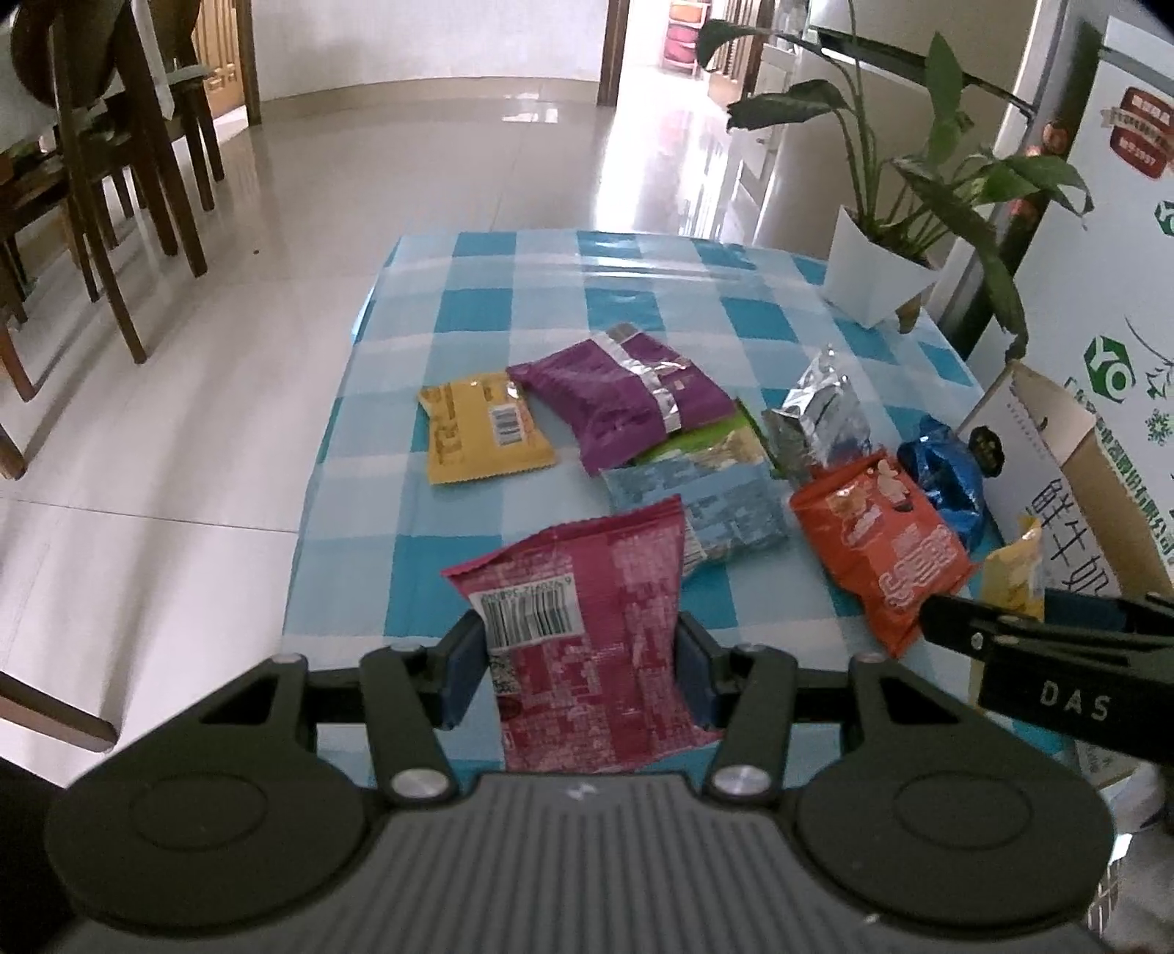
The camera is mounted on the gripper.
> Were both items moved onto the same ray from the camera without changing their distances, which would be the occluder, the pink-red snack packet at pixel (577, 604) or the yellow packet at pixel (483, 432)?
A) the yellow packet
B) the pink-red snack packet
B) the pink-red snack packet
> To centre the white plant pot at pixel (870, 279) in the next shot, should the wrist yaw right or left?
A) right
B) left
A) right
